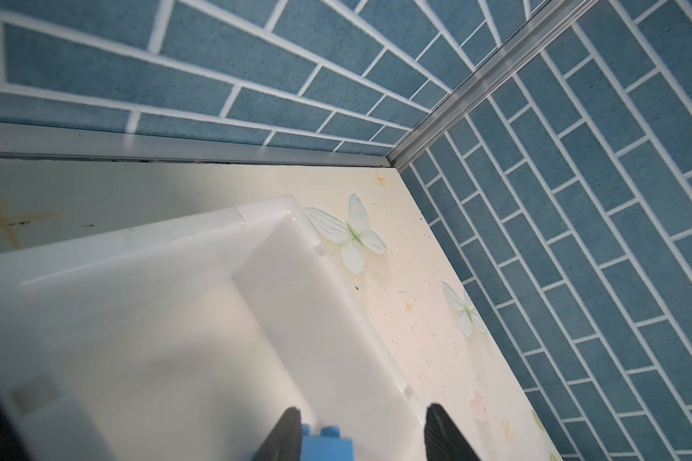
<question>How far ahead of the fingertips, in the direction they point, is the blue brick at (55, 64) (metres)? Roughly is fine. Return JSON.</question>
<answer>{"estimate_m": 0.12}</answer>
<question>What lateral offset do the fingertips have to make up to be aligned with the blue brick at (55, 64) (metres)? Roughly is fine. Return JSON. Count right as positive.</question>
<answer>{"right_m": -0.16}</answer>
